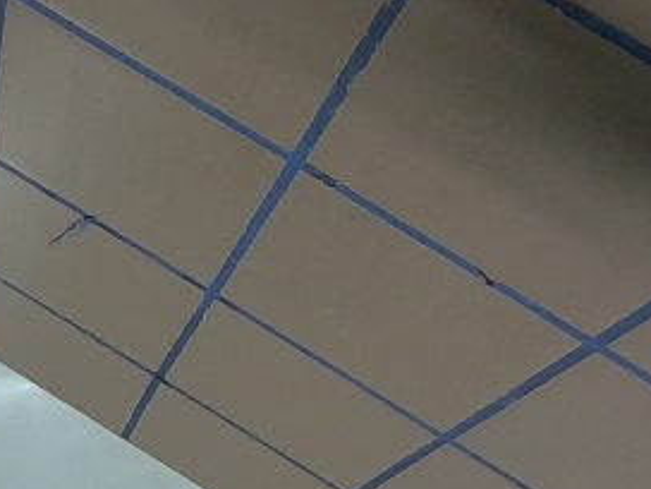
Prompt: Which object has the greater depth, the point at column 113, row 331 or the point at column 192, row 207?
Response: the point at column 113, row 331

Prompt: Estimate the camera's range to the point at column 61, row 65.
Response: 797mm

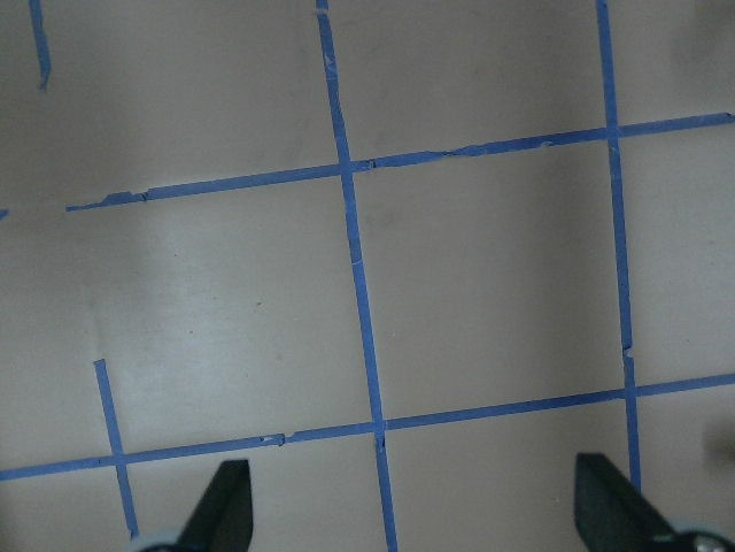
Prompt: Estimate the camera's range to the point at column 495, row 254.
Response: 484mm

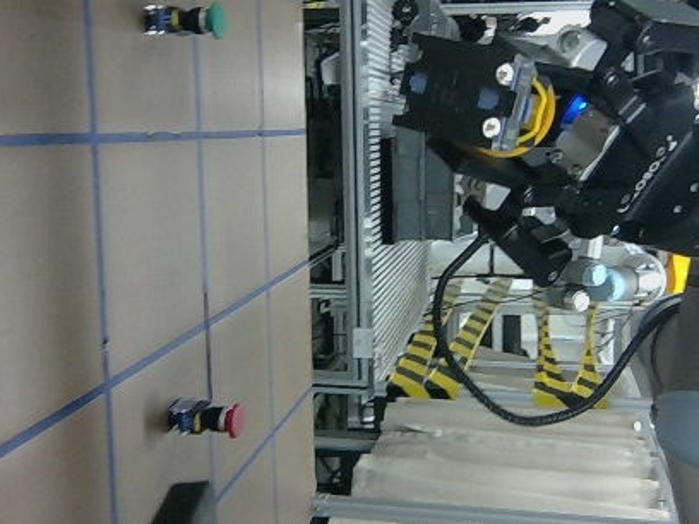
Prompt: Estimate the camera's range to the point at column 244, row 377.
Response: 1000mm

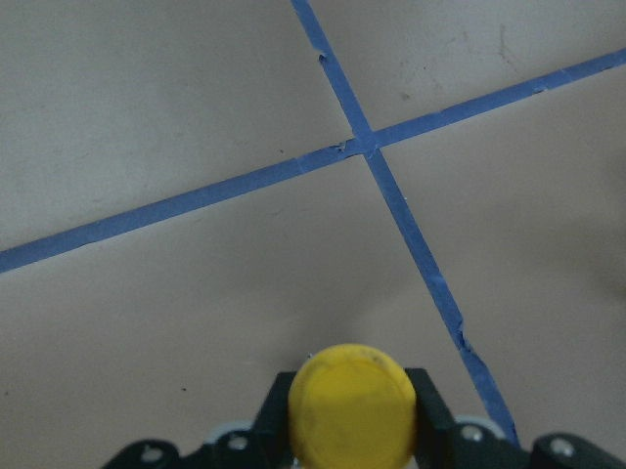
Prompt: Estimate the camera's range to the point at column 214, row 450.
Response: 109mm

